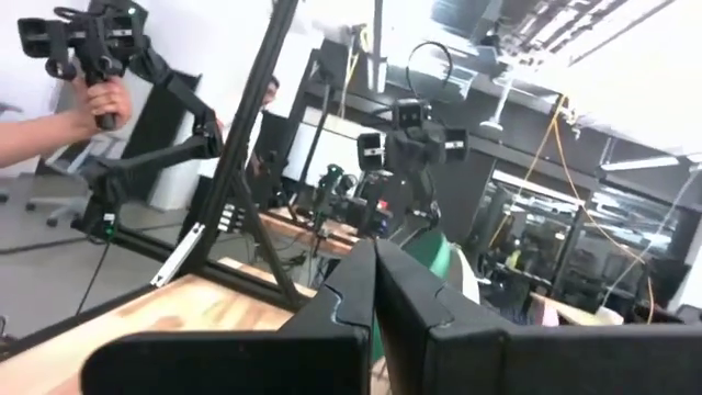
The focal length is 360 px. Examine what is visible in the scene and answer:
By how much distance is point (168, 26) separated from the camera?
12.201ft

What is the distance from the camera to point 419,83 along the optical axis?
4.49 meters

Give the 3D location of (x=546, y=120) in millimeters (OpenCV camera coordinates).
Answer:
(2497, -928, 4496)

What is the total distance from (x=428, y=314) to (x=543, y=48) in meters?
4.15

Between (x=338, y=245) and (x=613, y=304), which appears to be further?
(x=613, y=304)

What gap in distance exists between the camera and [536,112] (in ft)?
14.78

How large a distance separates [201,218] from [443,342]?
766 millimetres

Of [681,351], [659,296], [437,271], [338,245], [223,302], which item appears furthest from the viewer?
[659,296]

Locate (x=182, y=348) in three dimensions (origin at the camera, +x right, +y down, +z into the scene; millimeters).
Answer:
(-16, 15, 35)

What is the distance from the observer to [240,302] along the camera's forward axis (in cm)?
71.1

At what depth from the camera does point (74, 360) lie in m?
0.40

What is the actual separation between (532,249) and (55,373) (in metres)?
4.70

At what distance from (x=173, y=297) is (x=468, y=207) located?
13.447ft

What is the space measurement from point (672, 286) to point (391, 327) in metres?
4.45

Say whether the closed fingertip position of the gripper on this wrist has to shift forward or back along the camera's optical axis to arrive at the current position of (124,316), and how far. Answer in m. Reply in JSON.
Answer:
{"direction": "forward", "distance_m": 0.406}

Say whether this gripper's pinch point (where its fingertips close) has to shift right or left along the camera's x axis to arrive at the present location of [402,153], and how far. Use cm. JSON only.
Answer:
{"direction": "right", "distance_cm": 7.4}

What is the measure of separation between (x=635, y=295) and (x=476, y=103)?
264.0 centimetres

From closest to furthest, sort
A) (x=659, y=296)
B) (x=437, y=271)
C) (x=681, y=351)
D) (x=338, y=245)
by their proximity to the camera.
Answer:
(x=681, y=351), (x=437, y=271), (x=338, y=245), (x=659, y=296)

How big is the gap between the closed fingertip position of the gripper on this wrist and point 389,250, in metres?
0.01

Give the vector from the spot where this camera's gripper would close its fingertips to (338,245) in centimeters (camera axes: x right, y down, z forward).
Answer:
(-7.4, 27.9, 195.9)

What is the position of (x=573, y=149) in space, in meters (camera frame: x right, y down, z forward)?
(2.808, -0.549, 4.456)

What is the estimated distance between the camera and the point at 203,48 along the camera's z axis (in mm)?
3809

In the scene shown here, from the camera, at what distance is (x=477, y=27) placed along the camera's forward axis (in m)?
3.02

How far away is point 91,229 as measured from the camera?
0.77m

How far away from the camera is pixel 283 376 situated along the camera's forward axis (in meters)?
0.04

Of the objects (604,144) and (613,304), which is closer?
(613,304)
